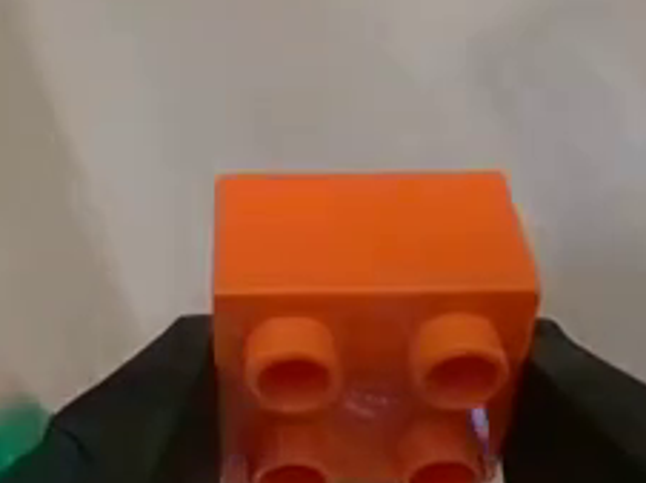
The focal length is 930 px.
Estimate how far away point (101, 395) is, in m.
0.08
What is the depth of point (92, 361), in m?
0.25
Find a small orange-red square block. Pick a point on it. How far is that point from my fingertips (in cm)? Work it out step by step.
Where the fingertips would meet: at (372, 357), depth: about 10.9 cm
Small orange-red square block: at (375, 321), depth: about 8.9 cm
Ahead = object depth - fingertip depth = 8.9 - 10.9 = -2.0 cm
Right of the fingertips: about -0.2 cm
Down from the fingertips: about -0.7 cm
Total distance = sqrt(ahead^2 + right^2 + down^2) = sqrt((-2.0)^2 + (-0.2)^2 + (-0.7)^2) = 2.1 cm
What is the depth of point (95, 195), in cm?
25.2
